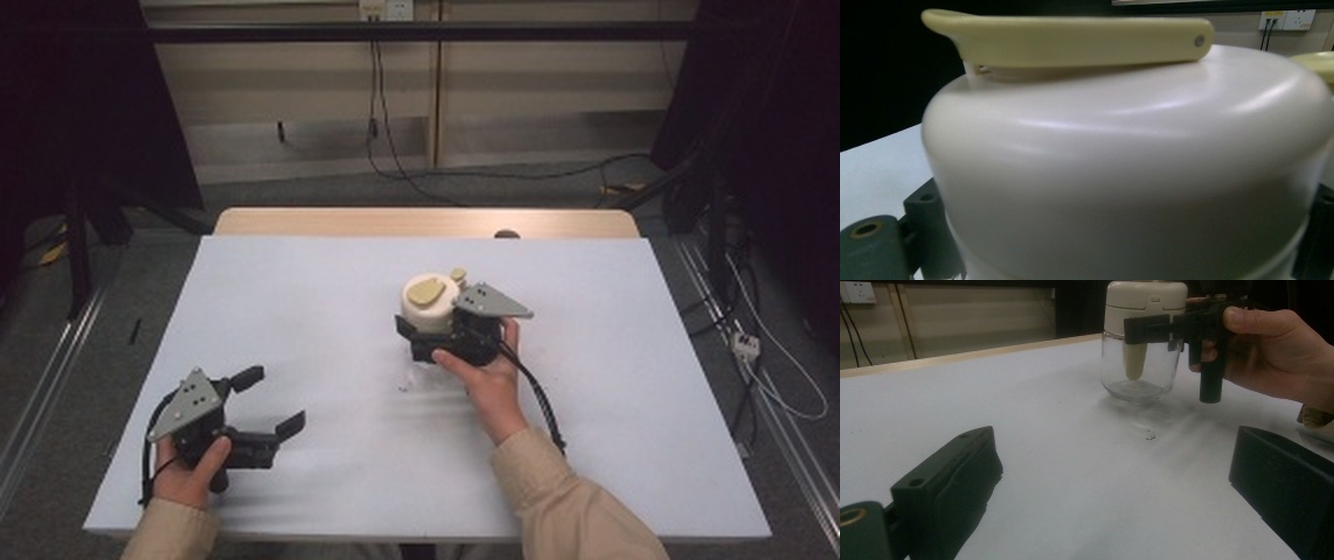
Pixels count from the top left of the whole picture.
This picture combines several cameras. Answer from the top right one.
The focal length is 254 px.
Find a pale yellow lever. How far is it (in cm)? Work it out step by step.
Position in the image: (1073, 40)
Endpoints: (1065, 67), (1067, 17)
Apparent size = sqrt((1067 - 1065)^2 + (67 - 17)^2) = 50 px
Actual size: about 1.1 cm
Depth = focal length * actual size / apparent size = 254 * 1.1 / 50 = 5.6 cm
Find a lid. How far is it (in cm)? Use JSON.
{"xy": [1131, 162], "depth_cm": 4.5}
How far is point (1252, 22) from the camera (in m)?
1.036
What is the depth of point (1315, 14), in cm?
94.3
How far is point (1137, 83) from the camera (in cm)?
6.0
